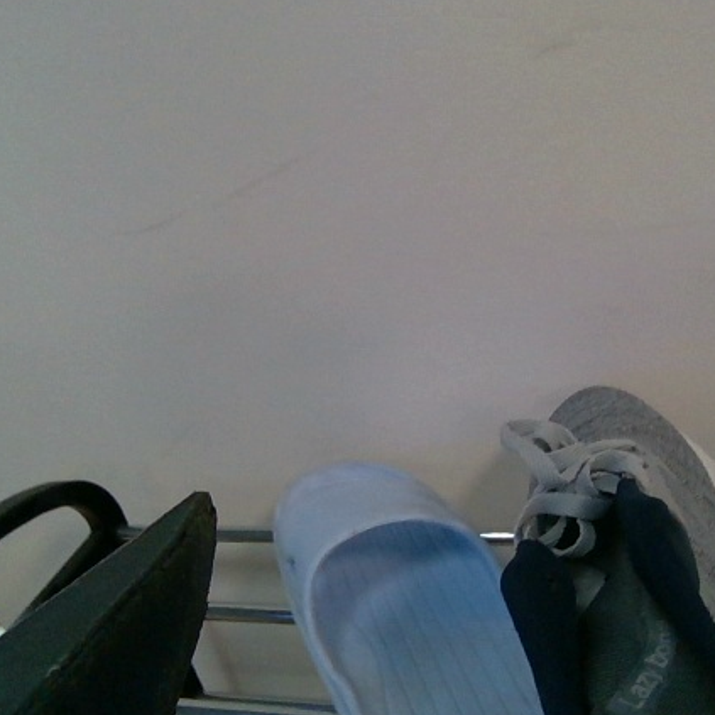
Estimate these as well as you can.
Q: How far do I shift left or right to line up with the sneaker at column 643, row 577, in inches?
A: Right 1.8 inches
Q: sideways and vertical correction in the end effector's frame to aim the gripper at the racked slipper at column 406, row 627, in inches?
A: Left 0.9 inches / down 7.4 inches
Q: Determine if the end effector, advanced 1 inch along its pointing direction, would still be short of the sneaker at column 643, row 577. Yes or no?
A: Yes
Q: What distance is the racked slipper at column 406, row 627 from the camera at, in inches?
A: 12.1 inches
